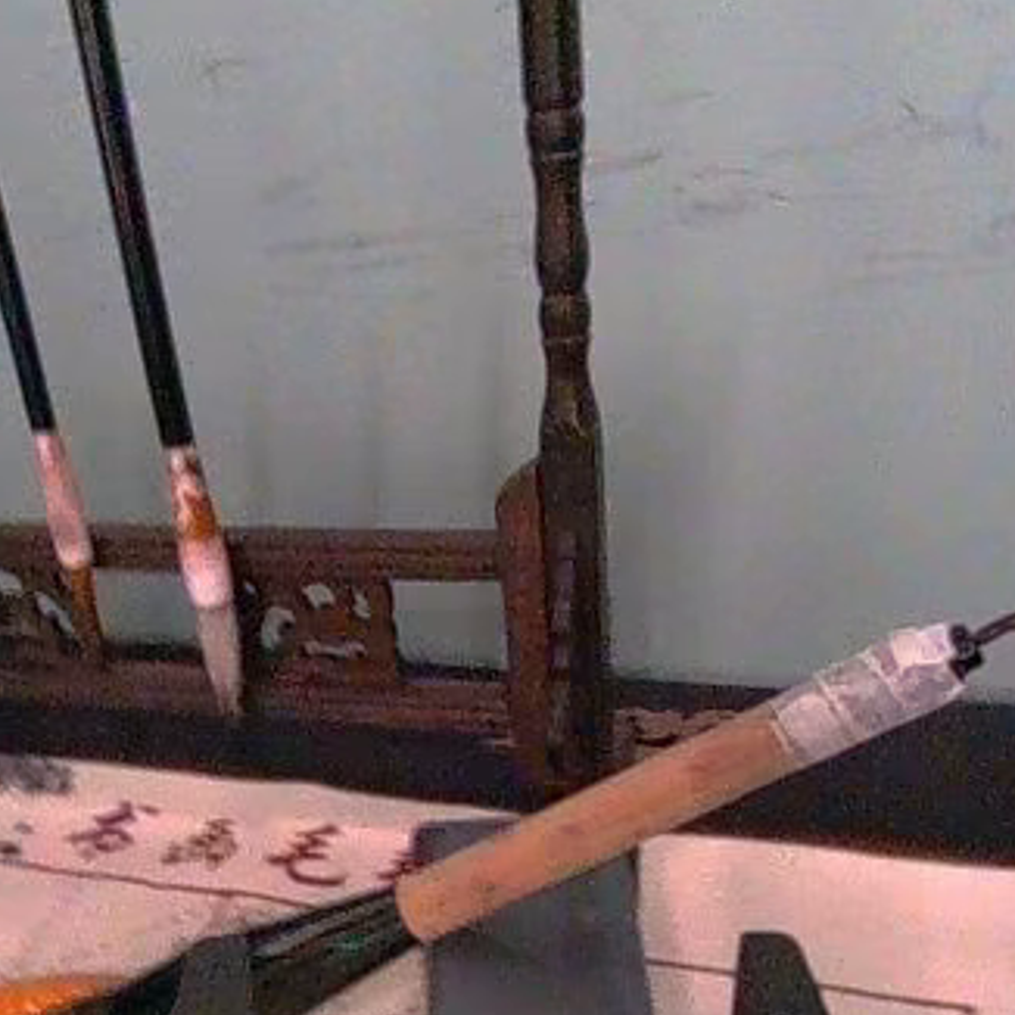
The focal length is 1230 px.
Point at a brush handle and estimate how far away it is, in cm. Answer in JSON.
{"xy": [904, 677], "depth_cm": 20.6}
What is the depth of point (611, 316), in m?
0.397
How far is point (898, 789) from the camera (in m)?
0.372
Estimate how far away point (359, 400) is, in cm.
44.2
